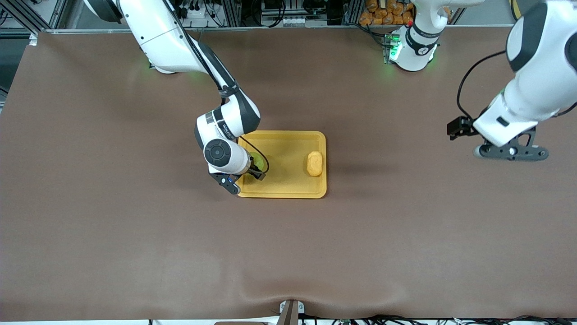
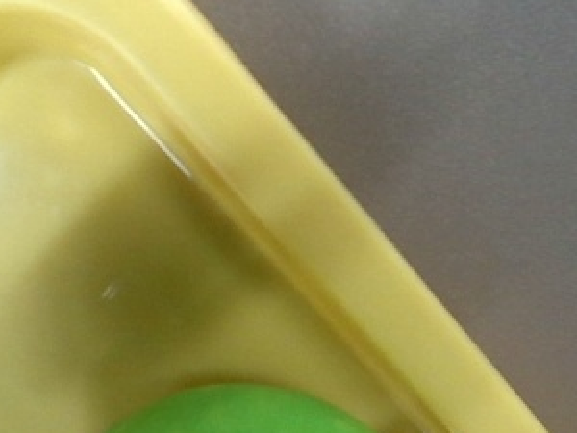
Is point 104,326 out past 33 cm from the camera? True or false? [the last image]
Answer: False.
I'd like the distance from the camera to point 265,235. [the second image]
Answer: Approx. 14.6 cm.
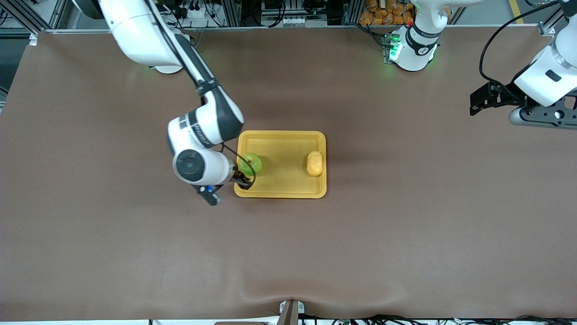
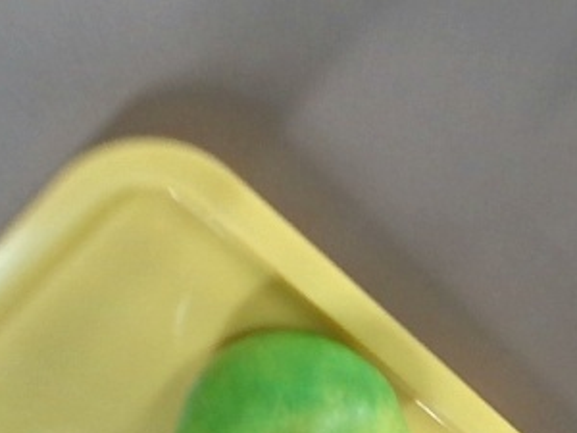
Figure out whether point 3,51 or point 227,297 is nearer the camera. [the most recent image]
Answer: Point 3,51.
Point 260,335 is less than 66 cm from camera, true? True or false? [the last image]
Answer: True.
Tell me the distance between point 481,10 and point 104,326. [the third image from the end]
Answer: Approx. 10.0 cm.
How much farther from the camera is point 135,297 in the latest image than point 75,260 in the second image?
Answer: 11.9 cm.
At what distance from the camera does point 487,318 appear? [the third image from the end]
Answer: Approx. 16.9 cm.
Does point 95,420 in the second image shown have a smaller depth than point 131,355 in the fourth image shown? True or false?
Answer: True.
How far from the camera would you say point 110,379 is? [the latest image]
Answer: Approx. 28.1 cm.
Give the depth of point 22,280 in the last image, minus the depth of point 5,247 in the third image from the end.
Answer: 9.4 cm.
